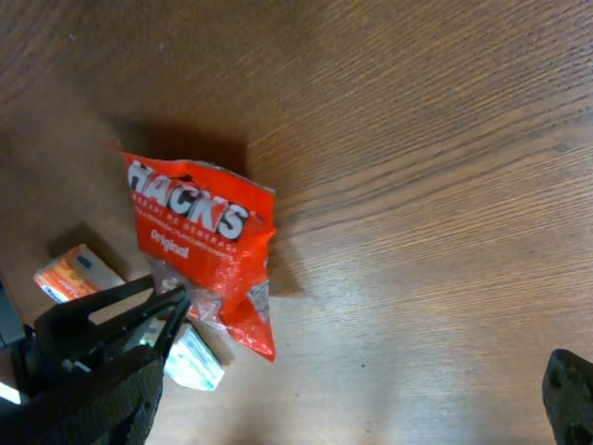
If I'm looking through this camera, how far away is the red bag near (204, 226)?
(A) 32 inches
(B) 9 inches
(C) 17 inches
B

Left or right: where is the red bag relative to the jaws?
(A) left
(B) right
A

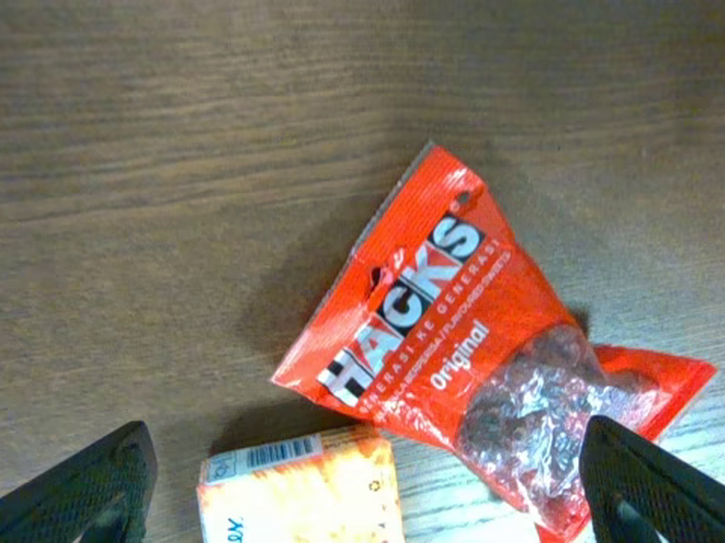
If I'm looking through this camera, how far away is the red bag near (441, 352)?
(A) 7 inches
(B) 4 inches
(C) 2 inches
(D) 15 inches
A

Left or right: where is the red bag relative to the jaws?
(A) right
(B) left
A

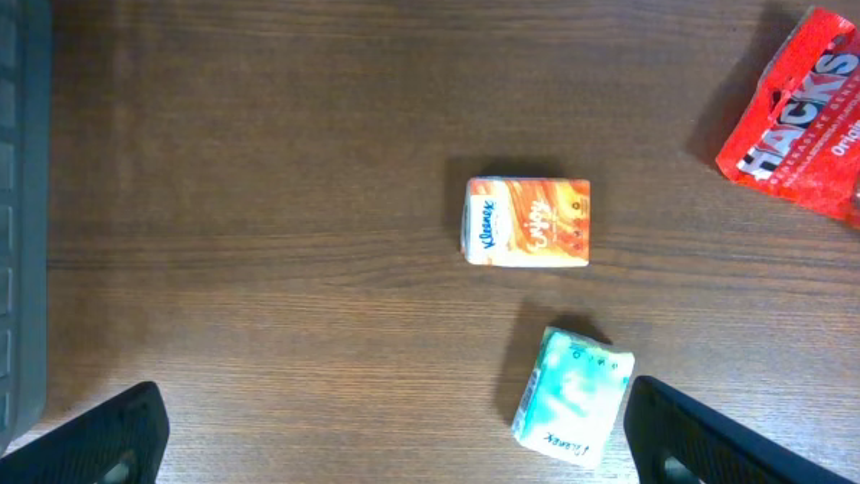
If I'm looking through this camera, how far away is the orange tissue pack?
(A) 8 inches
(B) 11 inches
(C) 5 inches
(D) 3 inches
B

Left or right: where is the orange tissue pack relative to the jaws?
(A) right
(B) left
A

